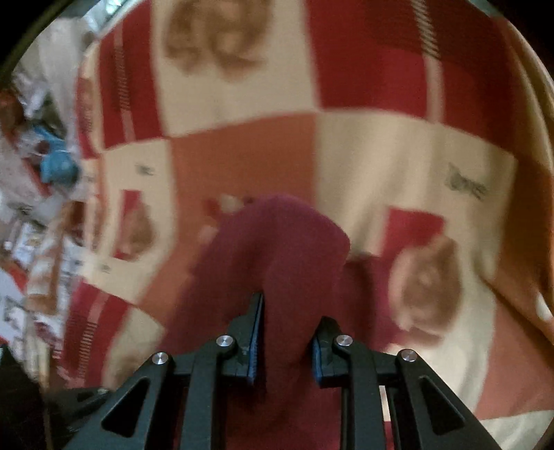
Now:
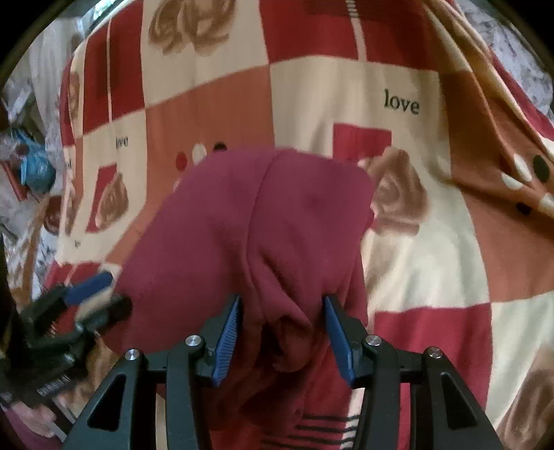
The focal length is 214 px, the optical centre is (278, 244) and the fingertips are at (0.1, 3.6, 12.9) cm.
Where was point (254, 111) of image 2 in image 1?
[296, 171]
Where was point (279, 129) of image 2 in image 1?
[324, 195]
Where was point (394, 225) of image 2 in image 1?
[419, 336]
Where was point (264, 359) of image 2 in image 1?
out of view
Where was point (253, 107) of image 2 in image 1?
[295, 166]
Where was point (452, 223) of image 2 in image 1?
[473, 334]
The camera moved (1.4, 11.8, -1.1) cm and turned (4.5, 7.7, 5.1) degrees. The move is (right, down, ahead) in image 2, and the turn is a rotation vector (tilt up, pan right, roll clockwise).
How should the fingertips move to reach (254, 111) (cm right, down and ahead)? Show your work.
Match in image 1: (296, 171)
Lens distortion: too large to triangulate
Estimated depth ≈ 25.0 cm
Right of the camera ≈ -3.3 cm
Down from the camera ≈ -18.2 cm
Offset = (right, down, depth) - fingertips = (-3.3, -18.2, 25.0) - (0.1, 3.6, 12.9) = (-3.4, -21.8, 12.1) cm
Would closing now pinch that exact spot? no
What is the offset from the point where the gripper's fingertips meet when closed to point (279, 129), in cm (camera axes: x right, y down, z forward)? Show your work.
Match in image 1: (324, 195)
Lens distortion: too large to triangulate
Estimated depth ≈ 25.0 cm
Right of the camera ≈ 0.1 cm
Down from the camera ≈ -15.0 cm
Offset = (right, down, depth) - fingertips = (0.1, -15.0, 25.0) - (0.1, 3.6, 12.9) = (0.0, -18.6, 12.1) cm
Would closing now pinch that exact spot? no
